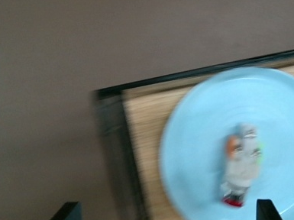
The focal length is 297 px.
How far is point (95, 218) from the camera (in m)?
0.47
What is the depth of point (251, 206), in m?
0.32
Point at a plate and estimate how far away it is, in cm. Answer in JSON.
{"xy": [286, 139], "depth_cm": 32.1}
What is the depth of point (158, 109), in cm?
31.1
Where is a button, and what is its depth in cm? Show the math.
Location: (241, 165)
Endpoints: (236, 206), (247, 124)
Span in pixels = √((247 − 236)² + (206 − 124)²) = 83 px
Actual span ≈ 9.1 cm
Distance from the camera = focal length × actual span ÷ span in pixels = 297 × 9.1 ÷ 83 = 32.6 cm
